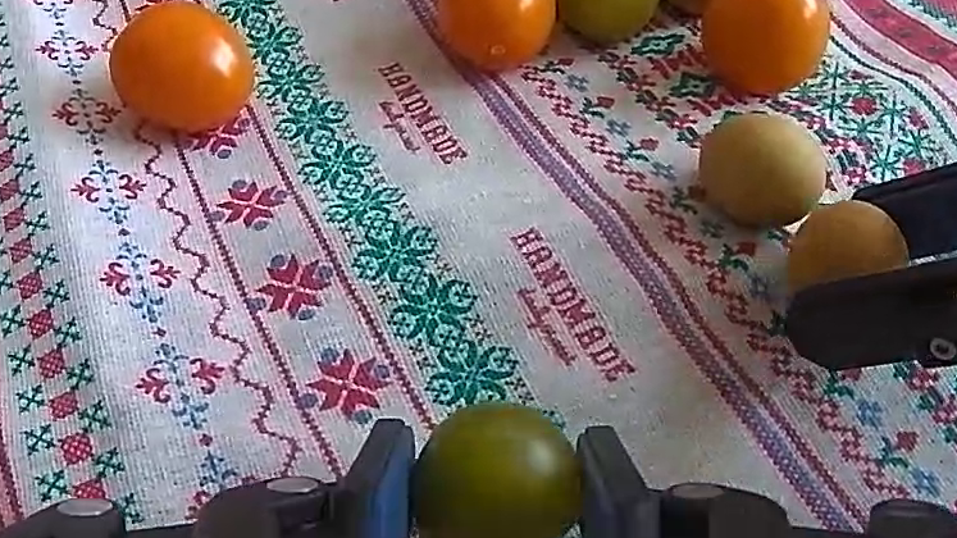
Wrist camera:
If one person said the small round tan-brown fruit at (760, 163) is left of the orange tomato at (183, 69) and another said the orange tomato at (183, 69) is left of the small round tan-brown fruit at (760, 163), which claim would be wrong, the second claim or the first claim?
the first claim
If the box drawn around the orange tomato at (183, 69) is expanded until it covers the small round tan-brown fruit at (760, 163) too, which vertical edge of the box stays where it was, the right or left one?
left
